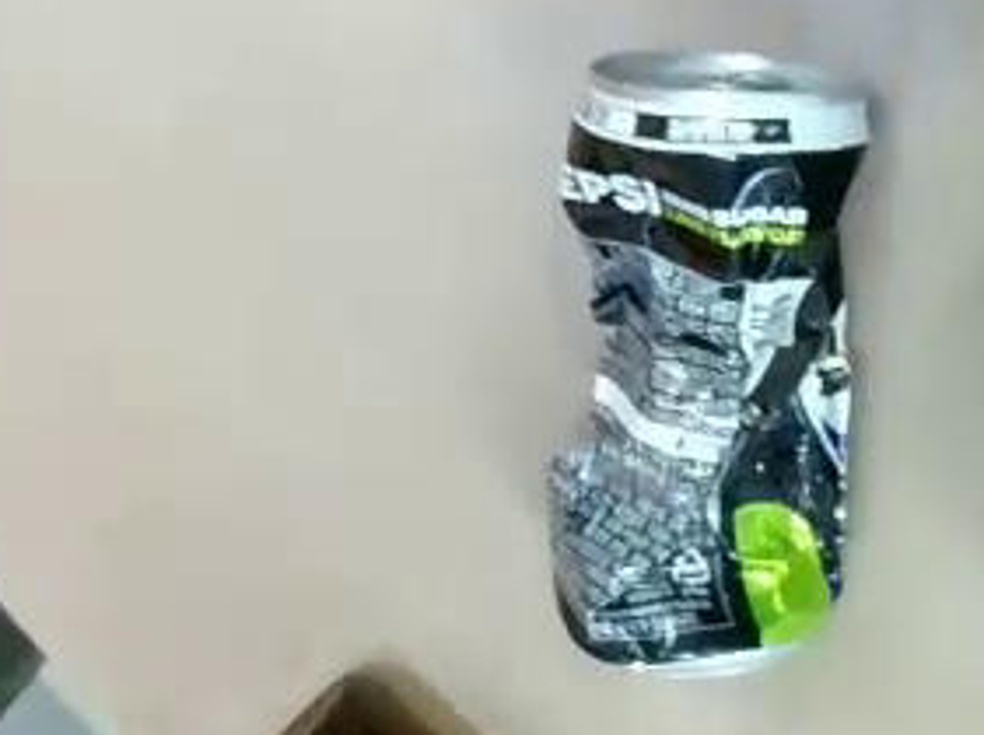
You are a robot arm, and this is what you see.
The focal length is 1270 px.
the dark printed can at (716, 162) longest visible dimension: 12.6 centimeters
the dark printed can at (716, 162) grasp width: 5.1 centimeters
